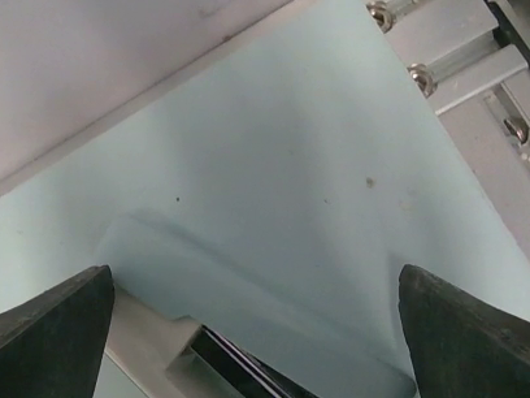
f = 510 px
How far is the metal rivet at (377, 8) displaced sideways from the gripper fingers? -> 0.045 metres right.
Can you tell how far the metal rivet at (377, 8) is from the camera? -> 0.187 metres.
